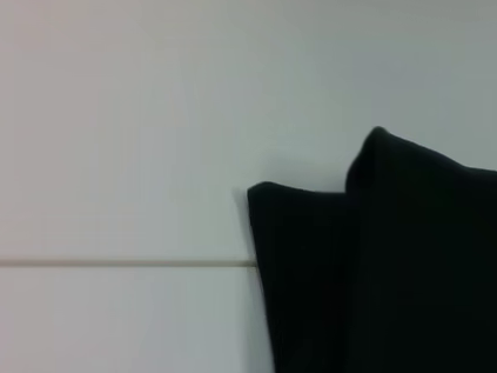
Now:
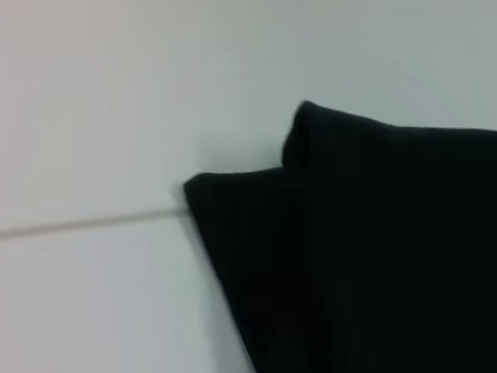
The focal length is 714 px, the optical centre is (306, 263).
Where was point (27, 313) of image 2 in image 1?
[87, 346]
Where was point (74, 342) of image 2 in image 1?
out of view
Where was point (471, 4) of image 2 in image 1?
out of view
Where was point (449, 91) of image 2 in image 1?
out of view
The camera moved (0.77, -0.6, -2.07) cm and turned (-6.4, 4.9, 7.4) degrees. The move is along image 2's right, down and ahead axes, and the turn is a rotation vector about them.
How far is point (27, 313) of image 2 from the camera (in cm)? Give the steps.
Match in image 1: (87, 346)
Lens distortion: small
Without the rotation = (87, 346) rotated by (6.4, -4.9, -7.4) degrees = (28, 299)
Shift in y = 299 - 313 = -14 px
Pixels from centre = 299 - 263 = 36 px
Depth = (focal length * move down - pixels from centre * move ahead) / shift = (714 * (-0.6) - 36 * (-2.07)) / (-14) = (-428.4 - (-74.52)) / (-14) = -353.88 / (-14) = 25.3 cm
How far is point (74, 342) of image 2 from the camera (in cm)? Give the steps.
Match in image 1: out of view, so can't triangulate
Depth by eye: about 25.8 cm
